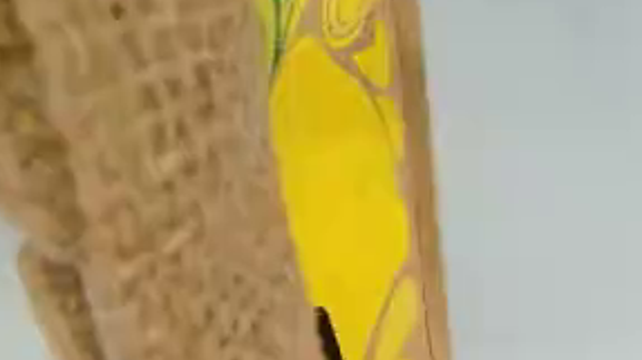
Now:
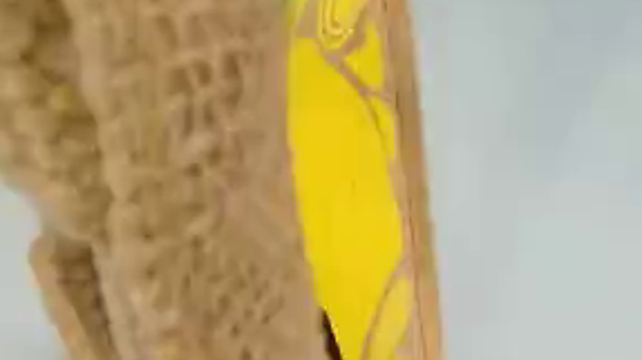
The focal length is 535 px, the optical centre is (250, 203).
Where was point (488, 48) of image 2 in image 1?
[510, 41]
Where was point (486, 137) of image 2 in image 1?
[551, 158]
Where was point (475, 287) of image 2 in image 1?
[610, 356]
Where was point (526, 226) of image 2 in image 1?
out of view
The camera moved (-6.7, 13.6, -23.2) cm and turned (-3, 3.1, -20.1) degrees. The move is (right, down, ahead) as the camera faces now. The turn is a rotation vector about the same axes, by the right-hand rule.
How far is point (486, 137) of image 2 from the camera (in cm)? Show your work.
Same point in image 1: (551, 158)
Lens distortion: small
Corrected for the turn = (551, 158) rotated by (3, -3.1, 20.1) degrees = (517, 230)
Shift in y = 230 - 137 = 93 px
Pixels from centre = 230 - 203 = 27 px
Depth = (focal length · move down - pixels from centre · move ahead) / shift = (535 · 13.6 - 27 · (-23.2)) / 93 = (7276 - (-626.4)) / 93 = 7902.4 / 93 = 85.0 cm
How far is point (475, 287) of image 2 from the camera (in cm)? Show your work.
Same point in image 1: (610, 356)
Lens distortion: small
Corrected for the turn = (610, 356) rotated by (3, -3.1, 20.1) degrees = (499, 426)
Shift in y = 426 - 287 = 139 px
Pixels from centre = 426 - 203 = 223 px
Depth = (focal length · move down - pixels from centre · move ahead) / shift = (535 · 13.6 - 223 · (-23.2)) / 139 = (7276 - (-5173.6)) / 139 = 12449.6 / 139 = 89.6 cm
